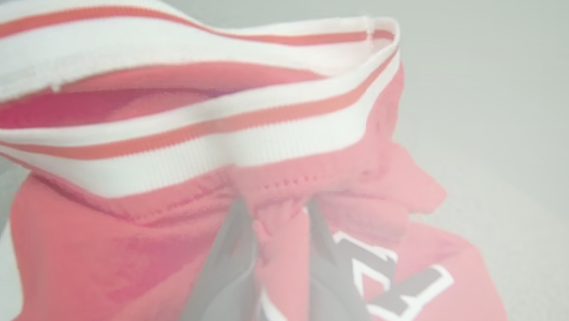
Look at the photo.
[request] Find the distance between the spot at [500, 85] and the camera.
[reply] 51.9 cm
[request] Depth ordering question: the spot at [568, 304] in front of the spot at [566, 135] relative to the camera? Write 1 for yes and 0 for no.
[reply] 1
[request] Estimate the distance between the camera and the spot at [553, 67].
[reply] 48.0 cm
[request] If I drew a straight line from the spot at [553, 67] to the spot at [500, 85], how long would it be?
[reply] 5.8 cm
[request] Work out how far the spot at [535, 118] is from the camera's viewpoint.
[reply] 52.1 cm
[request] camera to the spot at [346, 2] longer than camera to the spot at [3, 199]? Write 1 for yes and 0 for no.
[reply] 1
